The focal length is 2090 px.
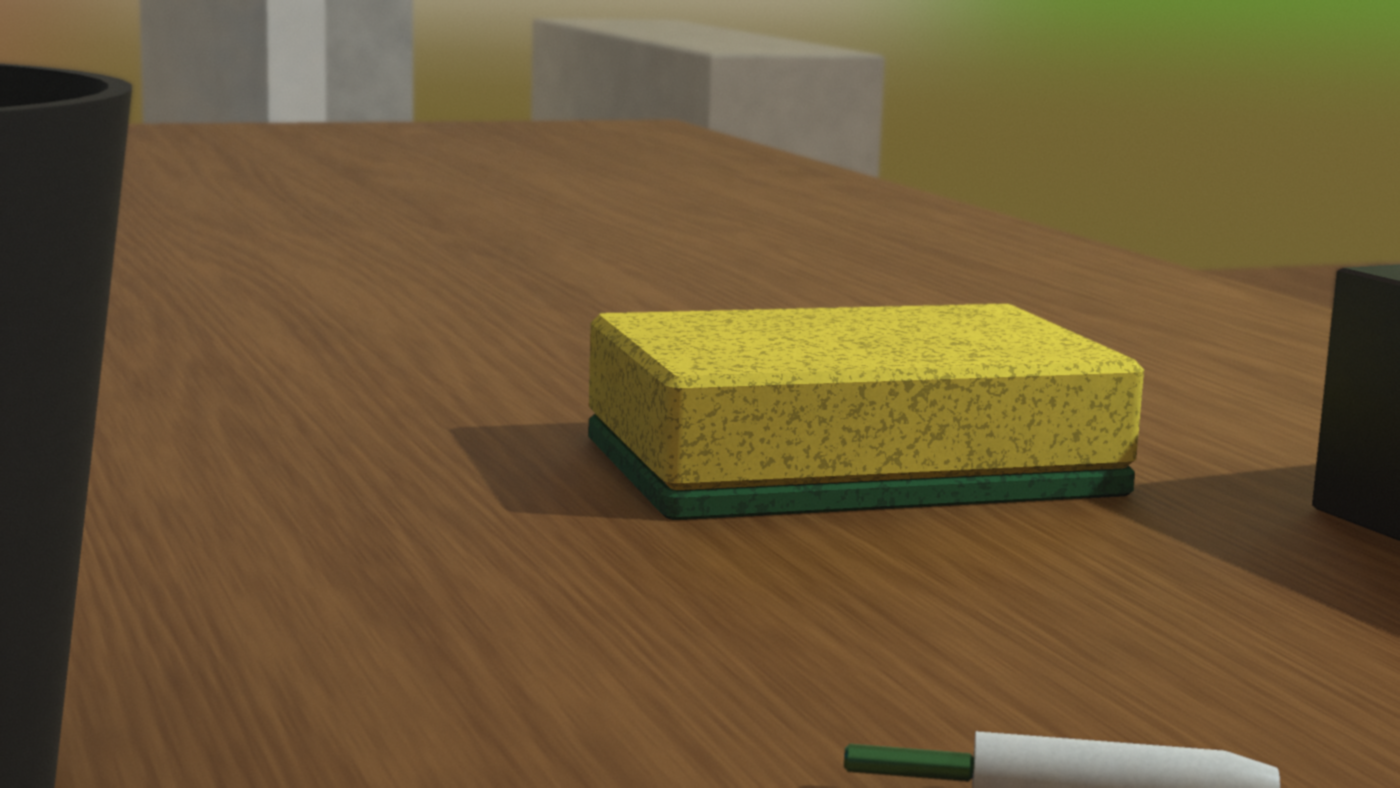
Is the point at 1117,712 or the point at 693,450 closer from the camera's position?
the point at 1117,712

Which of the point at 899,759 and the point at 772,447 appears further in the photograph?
the point at 772,447

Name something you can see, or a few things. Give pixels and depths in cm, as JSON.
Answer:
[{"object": "plug", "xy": [1065, 764], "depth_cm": 28.4}]

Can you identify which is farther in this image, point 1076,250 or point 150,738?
point 1076,250

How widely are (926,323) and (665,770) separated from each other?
0.649 ft

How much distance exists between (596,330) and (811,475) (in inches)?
2.75

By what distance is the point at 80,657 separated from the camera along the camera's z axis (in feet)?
1.095

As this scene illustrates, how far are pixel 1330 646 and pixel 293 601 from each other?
17.9 cm

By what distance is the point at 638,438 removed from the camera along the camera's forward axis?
43.5 cm

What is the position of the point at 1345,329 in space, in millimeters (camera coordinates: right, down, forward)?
(133, -13, 430)

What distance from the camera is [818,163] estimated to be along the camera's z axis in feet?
3.329

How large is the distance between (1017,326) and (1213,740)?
17.3 centimetres

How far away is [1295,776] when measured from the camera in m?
0.303

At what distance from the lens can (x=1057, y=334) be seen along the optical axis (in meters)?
0.467

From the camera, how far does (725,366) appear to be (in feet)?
1.388

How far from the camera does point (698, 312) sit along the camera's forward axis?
478 mm

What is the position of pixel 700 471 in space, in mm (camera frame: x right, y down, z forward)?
(0, 15, 417)

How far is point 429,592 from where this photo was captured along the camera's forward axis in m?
0.371
